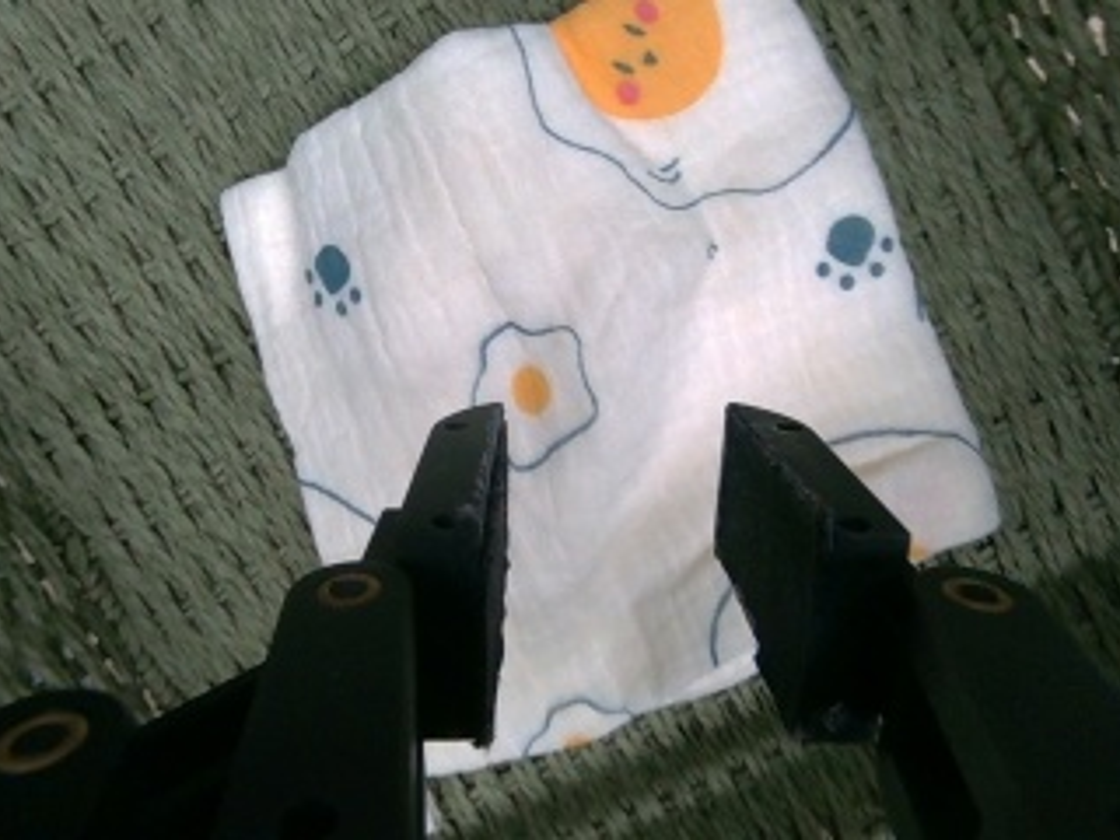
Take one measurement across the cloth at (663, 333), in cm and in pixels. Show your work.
Physical size ~ 14.0 cm
Edges: (297, 471), (897, 246)
Size in the image = sqrt((897 - 297)**2 + (471 - 246)**2) = 641 px
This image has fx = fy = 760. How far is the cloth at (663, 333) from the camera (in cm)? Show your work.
Distance from the camera = focal length * physical size / size in the image = 760 * 14.0 / 641 = 16.6 cm
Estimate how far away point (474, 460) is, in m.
0.091
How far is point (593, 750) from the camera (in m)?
0.201
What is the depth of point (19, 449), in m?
0.194
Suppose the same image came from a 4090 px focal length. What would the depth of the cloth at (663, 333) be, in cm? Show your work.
Distance from the camera = focal length * physical size / size in the image = 4090 * 14.0 / 641 = 89.3 cm
